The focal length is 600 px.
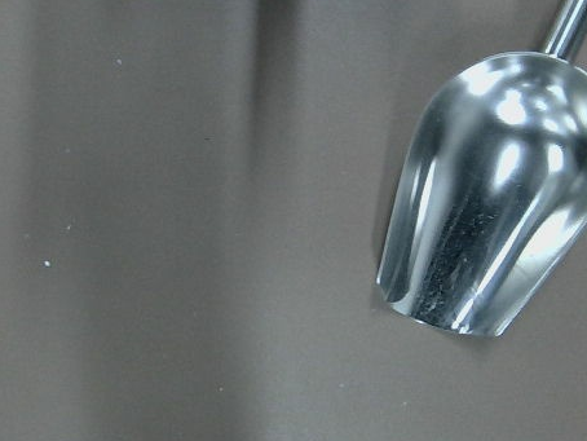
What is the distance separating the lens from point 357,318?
33.1 centimetres

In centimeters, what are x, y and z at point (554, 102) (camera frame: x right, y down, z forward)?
(12.3, -5.6, 28.8)

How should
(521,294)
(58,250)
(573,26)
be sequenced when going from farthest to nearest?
(58,250)
(521,294)
(573,26)

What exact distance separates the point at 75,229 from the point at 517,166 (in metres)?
0.235

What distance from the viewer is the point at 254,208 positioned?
0.328 m

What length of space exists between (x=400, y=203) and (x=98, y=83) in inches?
6.94

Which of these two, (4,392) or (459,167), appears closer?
(459,167)

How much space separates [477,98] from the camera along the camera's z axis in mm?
291

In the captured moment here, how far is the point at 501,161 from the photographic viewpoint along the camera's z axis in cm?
29.6

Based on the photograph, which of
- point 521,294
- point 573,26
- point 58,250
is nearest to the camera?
point 573,26

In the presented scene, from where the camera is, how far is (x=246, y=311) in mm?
330

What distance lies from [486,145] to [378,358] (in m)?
0.128

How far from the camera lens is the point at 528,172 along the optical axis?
296 mm

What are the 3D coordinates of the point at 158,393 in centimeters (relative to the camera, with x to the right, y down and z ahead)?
(-7.5, 9.6, 33.1)

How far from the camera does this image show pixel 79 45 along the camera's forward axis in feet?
1.064

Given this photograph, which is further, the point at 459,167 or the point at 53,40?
the point at 53,40

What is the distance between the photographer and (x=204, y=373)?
0.331 meters

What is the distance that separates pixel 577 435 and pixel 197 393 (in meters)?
0.208

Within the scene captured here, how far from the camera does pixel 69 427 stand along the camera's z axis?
33.2 centimetres

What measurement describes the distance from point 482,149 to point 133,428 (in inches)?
9.38

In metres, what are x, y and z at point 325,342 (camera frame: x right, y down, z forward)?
(0.017, 0.067, 0.331)

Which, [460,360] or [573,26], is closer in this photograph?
[573,26]

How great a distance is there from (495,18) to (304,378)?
0.729 feet
